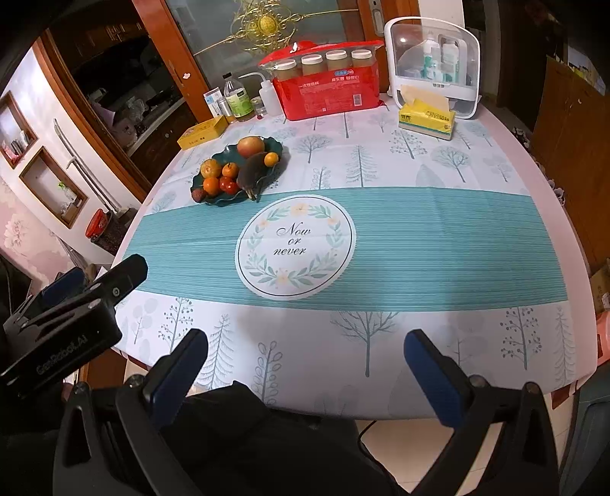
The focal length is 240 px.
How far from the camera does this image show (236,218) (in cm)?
44.5

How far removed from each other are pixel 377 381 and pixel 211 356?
238mm

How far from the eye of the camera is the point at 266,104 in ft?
2.095

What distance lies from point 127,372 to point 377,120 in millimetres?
1983

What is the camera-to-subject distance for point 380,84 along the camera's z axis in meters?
0.596

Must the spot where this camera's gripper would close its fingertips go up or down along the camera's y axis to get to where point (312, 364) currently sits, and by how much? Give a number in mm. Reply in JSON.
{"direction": "down", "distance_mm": 94}

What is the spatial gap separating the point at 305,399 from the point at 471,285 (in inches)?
10.81

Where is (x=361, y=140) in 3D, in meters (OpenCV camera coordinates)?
(0.131, -0.286, 0.485)

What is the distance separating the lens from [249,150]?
0.496 metres

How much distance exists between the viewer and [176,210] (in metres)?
0.527

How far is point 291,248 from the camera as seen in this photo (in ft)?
1.235

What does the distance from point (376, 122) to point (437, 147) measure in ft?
0.597

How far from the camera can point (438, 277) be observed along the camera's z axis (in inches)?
11.50

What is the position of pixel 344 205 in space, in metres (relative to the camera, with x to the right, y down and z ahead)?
(0.067, -0.099, 0.394)

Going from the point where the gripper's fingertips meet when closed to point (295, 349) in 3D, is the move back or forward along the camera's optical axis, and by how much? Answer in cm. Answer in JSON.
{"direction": "forward", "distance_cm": 16.4}

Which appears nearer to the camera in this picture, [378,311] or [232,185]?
[378,311]

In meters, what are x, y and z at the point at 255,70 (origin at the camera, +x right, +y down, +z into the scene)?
(-0.186, -0.706, 0.626)

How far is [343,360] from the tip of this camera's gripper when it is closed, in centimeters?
17.3

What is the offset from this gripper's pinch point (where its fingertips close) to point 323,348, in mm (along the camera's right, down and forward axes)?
(21, 74, 157)

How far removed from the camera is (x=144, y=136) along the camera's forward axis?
1173mm

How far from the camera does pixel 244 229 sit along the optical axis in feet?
1.390

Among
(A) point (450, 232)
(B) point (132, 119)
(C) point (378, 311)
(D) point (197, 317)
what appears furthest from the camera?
(B) point (132, 119)

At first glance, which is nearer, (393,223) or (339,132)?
(393,223)

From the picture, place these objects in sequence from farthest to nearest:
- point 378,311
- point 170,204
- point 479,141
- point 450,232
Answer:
point 170,204 > point 479,141 > point 450,232 > point 378,311

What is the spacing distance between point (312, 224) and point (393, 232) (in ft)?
0.439

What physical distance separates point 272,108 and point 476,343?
0.819 m

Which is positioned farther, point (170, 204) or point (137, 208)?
point (137, 208)
